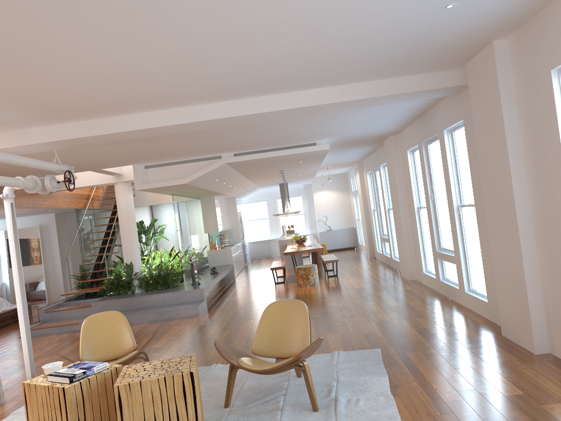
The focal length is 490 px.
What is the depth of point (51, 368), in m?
3.700
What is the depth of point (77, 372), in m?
3.626
